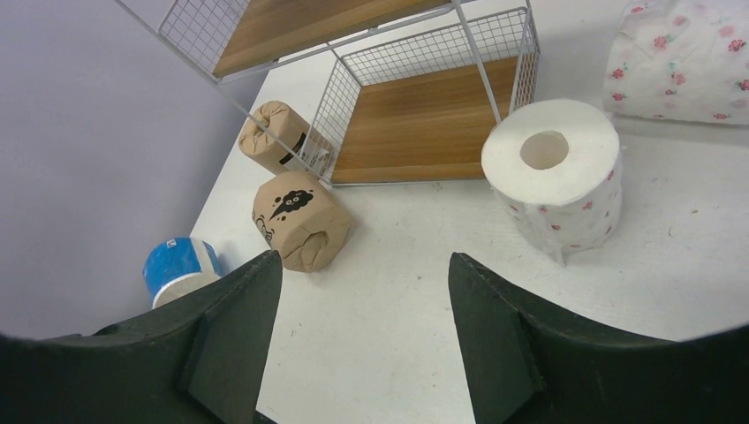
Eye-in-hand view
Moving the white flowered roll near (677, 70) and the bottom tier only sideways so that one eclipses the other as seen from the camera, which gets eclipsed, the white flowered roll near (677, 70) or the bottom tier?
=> the bottom tier
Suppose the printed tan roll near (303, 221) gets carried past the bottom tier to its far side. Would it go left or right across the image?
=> right
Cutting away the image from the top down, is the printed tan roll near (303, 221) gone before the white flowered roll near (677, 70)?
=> no
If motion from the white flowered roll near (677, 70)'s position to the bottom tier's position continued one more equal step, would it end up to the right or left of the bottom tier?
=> left
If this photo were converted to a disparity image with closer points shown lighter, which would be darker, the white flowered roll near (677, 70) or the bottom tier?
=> the bottom tier
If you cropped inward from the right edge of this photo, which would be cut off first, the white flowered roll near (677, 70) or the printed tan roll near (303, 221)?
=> the white flowered roll
